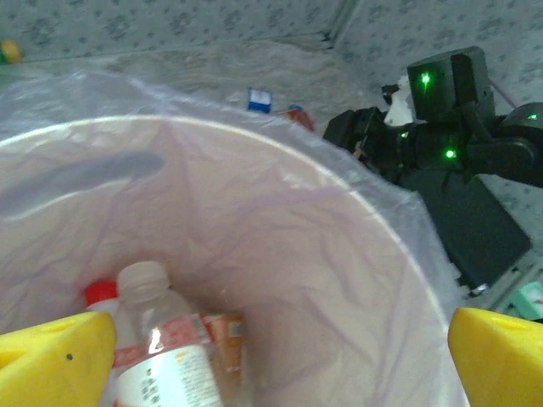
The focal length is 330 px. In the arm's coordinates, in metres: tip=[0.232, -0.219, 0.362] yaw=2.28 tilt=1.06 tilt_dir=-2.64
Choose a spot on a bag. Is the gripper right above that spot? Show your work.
Bag: pixel (297, 229)
Going straight down, the gripper lands at: (198, 381)
Error right in the image: about 0.049 m
Error up in the image: about 0.092 m
Image right, in the arm's axes = (cos(yaw), sin(yaw)) = (cos(2.28), sin(2.28)) = (-0.651, 0.759)
Image up, in the arm's axes = (-sin(yaw), cos(yaw)) = (-0.759, -0.651)
Move = error right * image right + error up * image up = 0.049 * (-0.651, 0.759) + 0.092 * (-0.759, -0.651) = (-0.102, -0.023) m
New position = tip + move = (0.232, -0.219) + (-0.102, -0.023) = (0.130, -0.242) m
Distance to move = sqrt((-0.102)^2 + (-0.023)^2) = 0.105 m
Lined up (within 0.02 m)? 0.105 >= 0.02, so no
